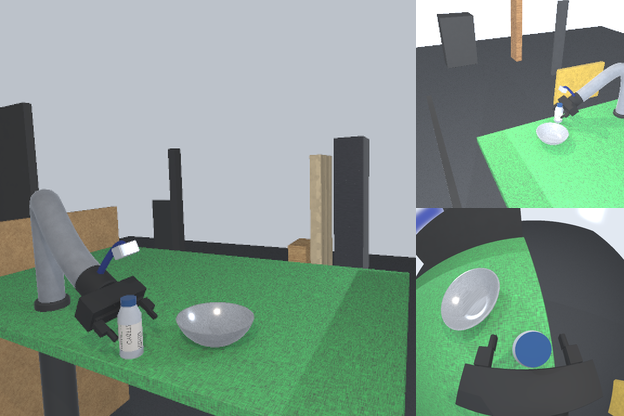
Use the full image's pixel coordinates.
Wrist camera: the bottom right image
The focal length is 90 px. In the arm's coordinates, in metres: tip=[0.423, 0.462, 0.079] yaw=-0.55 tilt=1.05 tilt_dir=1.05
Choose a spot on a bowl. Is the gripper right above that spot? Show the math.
Bowl: pixel (470, 298)
Where the gripper would land if it went straight down: (528, 339)
Error right in the image ≈ -0.150 m
Error up in the image ≈ 0.101 m
Image right, in the arm's axes = (cos(yaw), sin(yaw)) = (cos(-0.55), sin(-0.55)) = (0.853, -0.523)
Image up, in the arm's axes = (-sin(yaw), cos(yaw)) = (0.523, 0.853)
Move = error right * image right + error up * image up = -0.150 * (0.853, -0.523) + 0.101 * (0.523, 0.853) = (-0.075, 0.165) m
Goal = tip + move = (0.423, 0.462) + (-0.075, 0.165) = (0.348, 0.627) m
Distance to move = sqrt((-0.075)^2 + 0.165^2) = 0.181 m
Lined up (within 0.02 m)? 0.181 >= 0.02, so no
